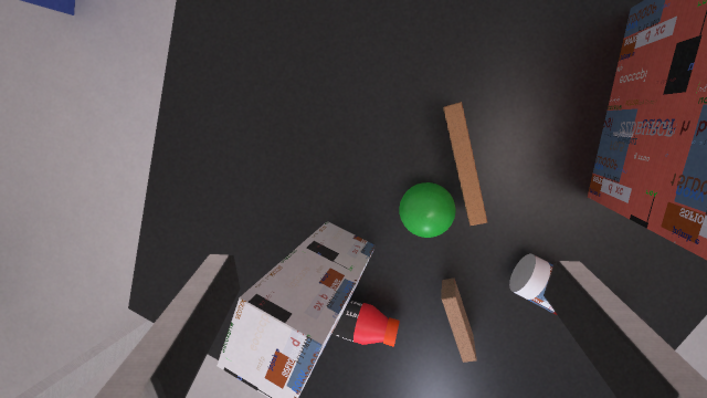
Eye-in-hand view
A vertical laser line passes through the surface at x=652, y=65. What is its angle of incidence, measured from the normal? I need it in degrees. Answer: ~90°
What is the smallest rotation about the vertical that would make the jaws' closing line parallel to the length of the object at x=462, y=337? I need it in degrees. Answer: ~69°
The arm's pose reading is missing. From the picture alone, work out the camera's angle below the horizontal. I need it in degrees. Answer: ~70°
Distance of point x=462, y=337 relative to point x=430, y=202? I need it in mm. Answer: ~152 millimetres
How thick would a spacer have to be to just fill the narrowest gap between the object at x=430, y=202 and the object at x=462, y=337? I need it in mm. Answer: ~64 millimetres
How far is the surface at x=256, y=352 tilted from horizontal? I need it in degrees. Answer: ~0°
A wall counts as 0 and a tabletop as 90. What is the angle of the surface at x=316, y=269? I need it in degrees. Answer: ~0°
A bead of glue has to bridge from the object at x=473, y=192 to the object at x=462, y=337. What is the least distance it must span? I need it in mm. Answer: ~83 millimetres
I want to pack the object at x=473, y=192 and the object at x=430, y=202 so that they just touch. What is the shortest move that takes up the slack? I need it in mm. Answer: ~10 millimetres
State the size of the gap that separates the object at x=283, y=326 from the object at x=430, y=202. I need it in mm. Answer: ~53 millimetres
